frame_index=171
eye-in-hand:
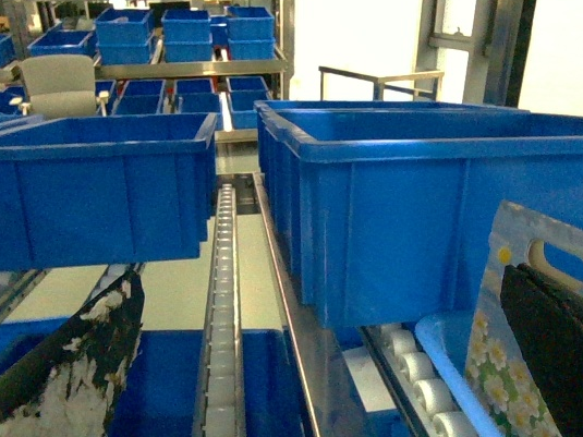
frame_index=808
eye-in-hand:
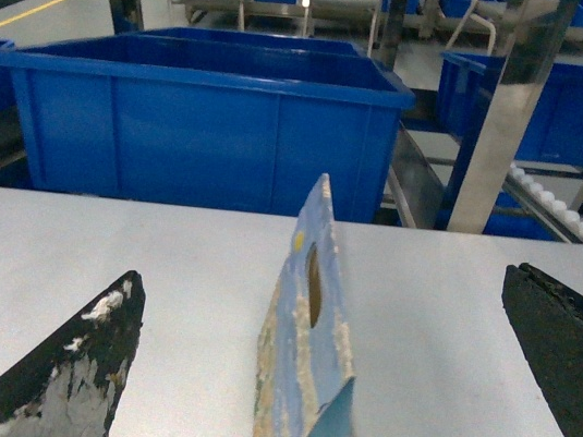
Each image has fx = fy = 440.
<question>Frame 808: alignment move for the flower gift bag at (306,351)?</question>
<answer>Roughly 0.0 cm to the left and 8.9 cm down.</answer>
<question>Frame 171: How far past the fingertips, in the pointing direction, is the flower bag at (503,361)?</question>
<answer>I'd say 11.5 cm.</answer>
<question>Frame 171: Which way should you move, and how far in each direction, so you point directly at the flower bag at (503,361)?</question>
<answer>Shift 13.5 cm to the right and 18.0 cm down.</answer>
